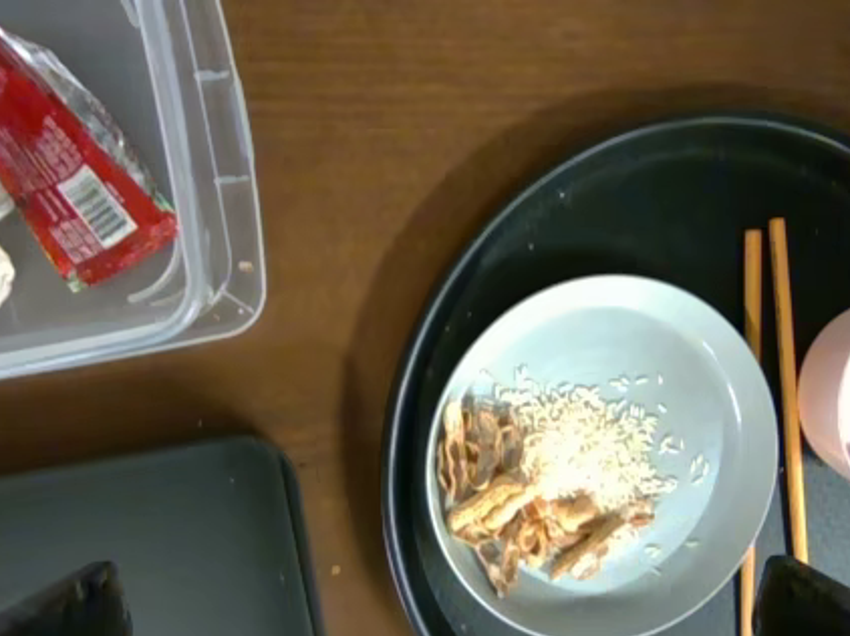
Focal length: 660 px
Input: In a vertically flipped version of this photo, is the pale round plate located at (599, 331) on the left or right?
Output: right
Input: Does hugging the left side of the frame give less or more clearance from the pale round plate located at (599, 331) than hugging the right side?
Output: more
